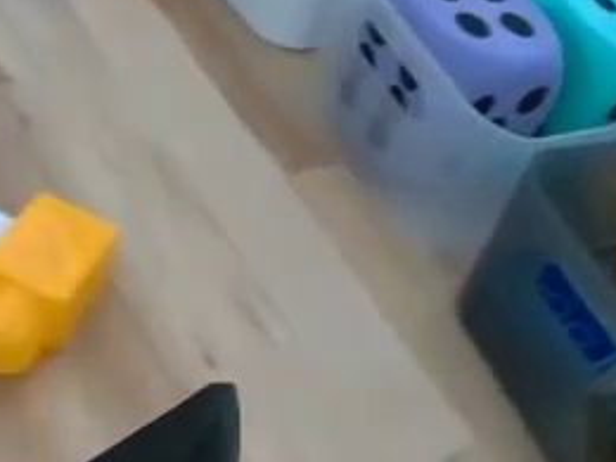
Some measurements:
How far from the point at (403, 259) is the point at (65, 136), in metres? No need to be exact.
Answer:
Between the point at (65, 136) and the point at (403, 259), the distance is 0.16 m.
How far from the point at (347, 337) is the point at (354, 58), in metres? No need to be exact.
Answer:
Between the point at (354, 58) and the point at (347, 337), the distance is 0.13 m.
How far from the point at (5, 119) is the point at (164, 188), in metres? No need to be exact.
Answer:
Between the point at (164, 188) and the point at (5, 119), the distance is 0.07 m.
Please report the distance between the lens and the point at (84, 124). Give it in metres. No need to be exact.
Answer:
The point at (84, 124) is at a depth of 0.35 m.
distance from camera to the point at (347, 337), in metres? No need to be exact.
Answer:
Seen from the camera, the point at (347, 337) lies at a depth of 0.32 m.
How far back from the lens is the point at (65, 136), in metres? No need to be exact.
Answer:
The z-distance from the camera to the point at (65, 136) is 0.34 m.
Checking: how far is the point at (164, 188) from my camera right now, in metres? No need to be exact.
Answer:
From the lens, the point at (164, 188) is about 0.34 m away.
